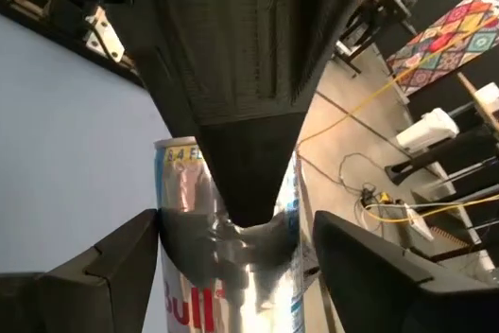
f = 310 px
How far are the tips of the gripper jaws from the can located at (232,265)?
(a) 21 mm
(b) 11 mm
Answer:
(a)
